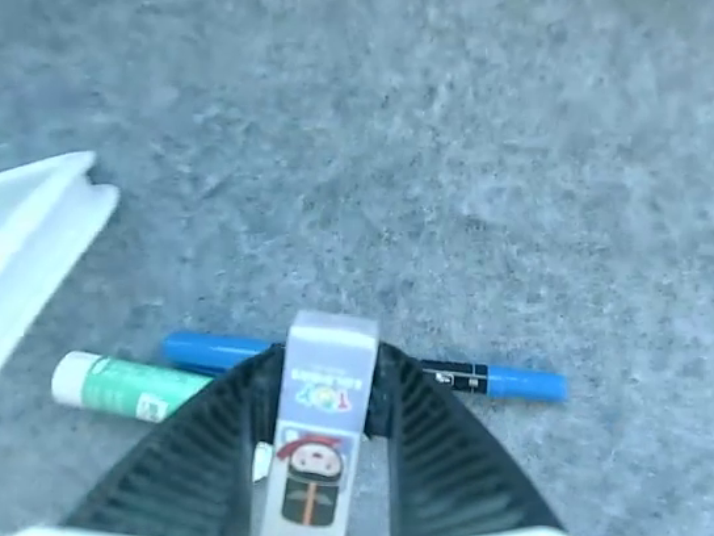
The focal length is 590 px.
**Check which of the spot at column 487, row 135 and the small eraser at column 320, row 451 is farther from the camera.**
The spot at column 487, row 135 is further away.

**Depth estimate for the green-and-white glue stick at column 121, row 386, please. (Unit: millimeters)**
The camera is 212 millimeters from the green-and-white glue stick at column 121, row 386.

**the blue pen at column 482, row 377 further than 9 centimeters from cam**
Yes

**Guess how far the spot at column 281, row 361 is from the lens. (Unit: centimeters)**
It's roughly 12.1 centimeters from the lens.

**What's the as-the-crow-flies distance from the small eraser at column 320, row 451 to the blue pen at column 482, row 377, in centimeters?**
My estimate is 9.4 centimeters.

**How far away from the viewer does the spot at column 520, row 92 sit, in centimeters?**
That's 18.7 centimeters.

